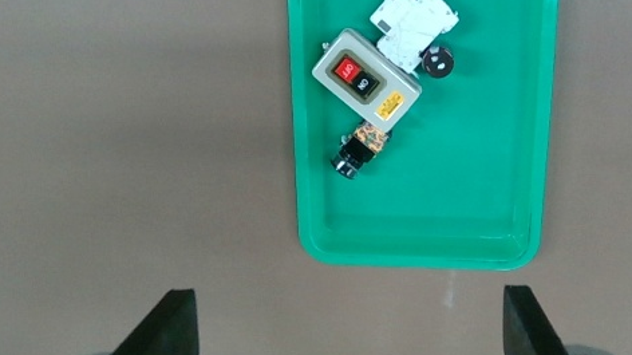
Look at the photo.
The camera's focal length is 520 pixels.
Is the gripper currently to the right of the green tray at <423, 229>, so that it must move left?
no
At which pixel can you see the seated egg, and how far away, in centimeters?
I'd need a view that shows the seated egg, and this one doesn't.
